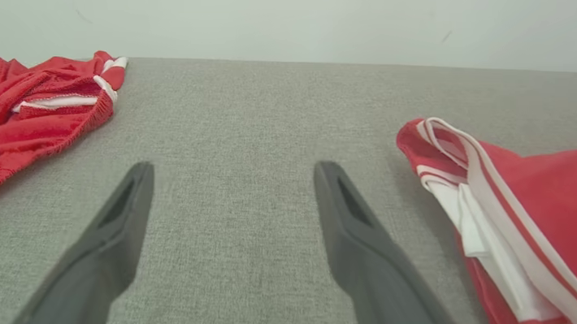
1. Tell me how far it is between the point at x=309, y=299 and the point at x=365, y=81.
A. 499 mm
B. 275 mm
C. 152 mm
D. 904 mm
B
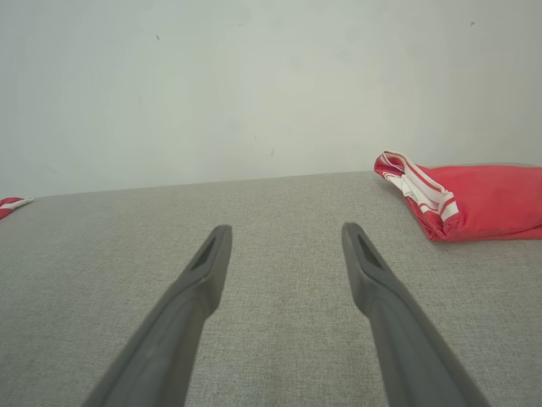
2. Tell me how far it is between the point at x=289, y=242 and the point at x=523, y=56.
A. 554 mm
B. 1150 mm
A
